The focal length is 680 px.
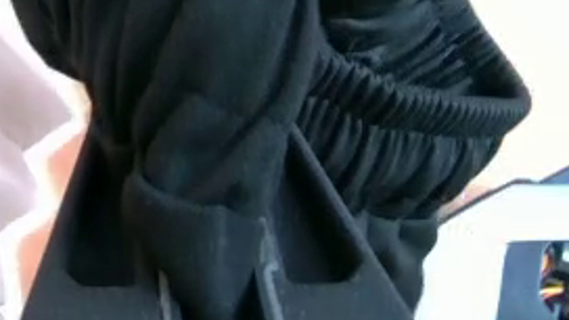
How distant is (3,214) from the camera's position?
124.2 centimetres

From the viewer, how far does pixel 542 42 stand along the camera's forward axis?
1.436 meters

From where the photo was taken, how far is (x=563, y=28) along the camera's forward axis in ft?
4.734

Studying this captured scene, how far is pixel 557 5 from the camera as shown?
1459 mm

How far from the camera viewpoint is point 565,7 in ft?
4.779

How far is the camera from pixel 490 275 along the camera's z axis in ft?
3.437
